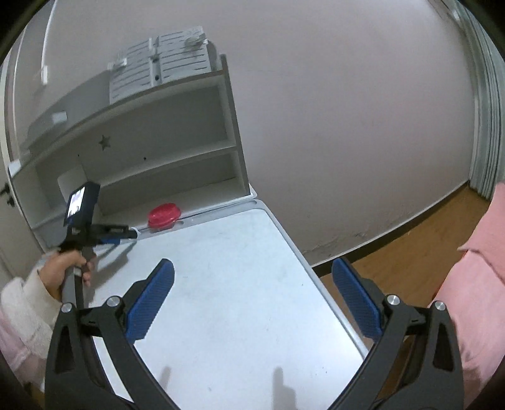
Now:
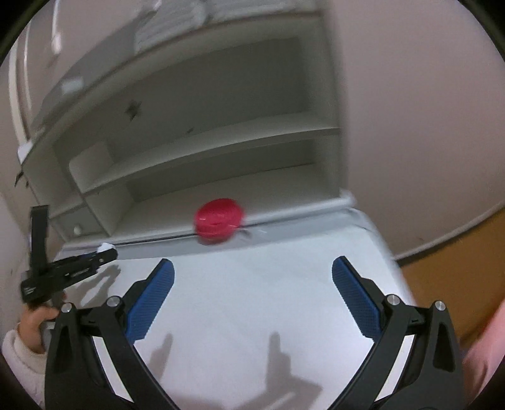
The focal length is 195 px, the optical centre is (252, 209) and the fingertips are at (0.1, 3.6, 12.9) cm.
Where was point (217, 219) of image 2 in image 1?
[162, 215]
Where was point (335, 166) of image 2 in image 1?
[242, 173]
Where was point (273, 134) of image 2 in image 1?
[199, 153]
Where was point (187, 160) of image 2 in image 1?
[141, 176]
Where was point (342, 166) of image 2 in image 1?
[244, 171]
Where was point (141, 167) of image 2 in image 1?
[109, 183]
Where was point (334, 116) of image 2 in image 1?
[235, 138]
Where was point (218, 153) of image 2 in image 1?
[162, 169]
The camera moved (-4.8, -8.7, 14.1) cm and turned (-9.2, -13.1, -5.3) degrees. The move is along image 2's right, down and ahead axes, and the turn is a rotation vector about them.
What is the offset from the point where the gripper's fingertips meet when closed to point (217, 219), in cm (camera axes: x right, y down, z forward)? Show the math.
Same point in image 1: (162, 215)
Lens distortion: small
Corrected for the turn = (162, 215) rotated by (9.2, 13.1, 5.3) degrees = (212, 178)
Disparity in y = 178 - 219 = -41 px
Pixels from centre = 178 - 209 = -31 px
Depth = (focal length * move down - pixels from centre * move ahead) / disparity = (195 * (-8.7) - (-31) * 14.1) / (-41) = (-1696.5 - (-437.1)) / (-41) = -1259.4 / (-41) = 30.7 cm
Right of the camera = (x - centre x) * depth / focal length = (217 - 252) * 30.7 / 195 = -5.5 cm
Down from the camera = (y - centre y) * depth / focal length = (219 - 209) * 30.7 / 195 = 1.6 cm
Offset = (right, down, depth) - fingertips = (-5.5, 1.6, 30.7) - (0.1, 3.6, 12.9) = (-5.6, -2.0, 17.8) cm
If I closed now, would that point be between the fingertips? no
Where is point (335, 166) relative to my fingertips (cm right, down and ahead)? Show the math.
Same point in image 1: (242, 173)
Lens distortion: too large to triangulate
Depth by eye ≈ 31.1 cm
Right of the camera ≈ 14.6 cm
Down from the camera ≈ -7.5 cm
Offset = (right, down, depth) - fingertips = (14.6, -7.5, 31.1) - (0.1, 3.6, 12.9) = (14.5, -11.1, 18.2) cm
If I closed now, would that point be between the fingertips? no
